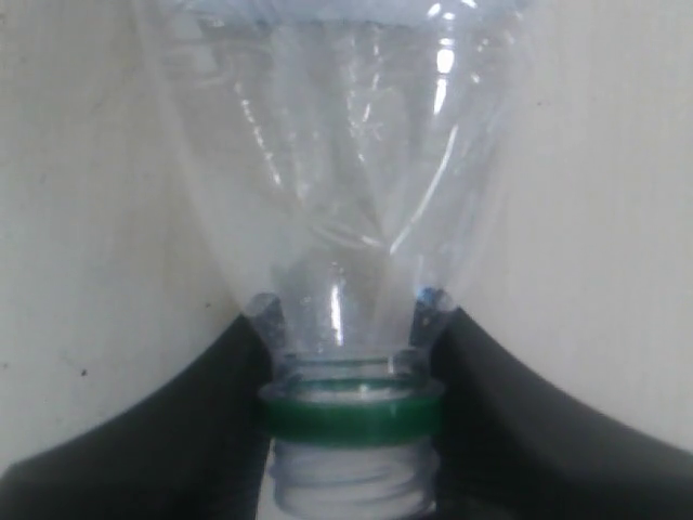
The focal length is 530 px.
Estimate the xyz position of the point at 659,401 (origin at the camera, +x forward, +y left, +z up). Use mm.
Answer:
(131, -77, -40)

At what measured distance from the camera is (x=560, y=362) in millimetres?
130

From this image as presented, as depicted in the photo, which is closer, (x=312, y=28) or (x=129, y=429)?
(x=129, y=429)

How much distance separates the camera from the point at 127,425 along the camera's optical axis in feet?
0.24

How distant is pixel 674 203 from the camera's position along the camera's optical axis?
0.432 feet

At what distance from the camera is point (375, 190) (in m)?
0.12

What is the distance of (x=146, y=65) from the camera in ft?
0.41

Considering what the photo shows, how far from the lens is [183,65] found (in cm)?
12.6

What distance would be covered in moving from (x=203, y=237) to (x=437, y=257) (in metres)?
0.06

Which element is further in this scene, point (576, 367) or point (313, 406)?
point (576, 367)

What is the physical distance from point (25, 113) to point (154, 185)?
3.3 cm

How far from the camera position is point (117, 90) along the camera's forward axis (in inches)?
4.93

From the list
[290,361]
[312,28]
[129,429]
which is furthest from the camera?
[312,28]

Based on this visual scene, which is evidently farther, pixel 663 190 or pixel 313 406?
pixel 663 190

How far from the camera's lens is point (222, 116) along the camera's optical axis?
0.13 m

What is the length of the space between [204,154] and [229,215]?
0.051 feet

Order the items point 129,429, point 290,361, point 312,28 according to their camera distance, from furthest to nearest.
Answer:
point 312,28, point 290,361, point 129,429

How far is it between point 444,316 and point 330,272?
0.091 feet

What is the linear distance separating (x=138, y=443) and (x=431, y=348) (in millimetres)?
56

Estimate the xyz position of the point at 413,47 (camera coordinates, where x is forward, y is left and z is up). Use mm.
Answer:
(127, -16, 45)

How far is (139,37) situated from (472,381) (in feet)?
0.35

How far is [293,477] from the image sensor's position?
97mm

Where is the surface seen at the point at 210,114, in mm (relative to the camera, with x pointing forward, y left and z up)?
(127, 32, 29)
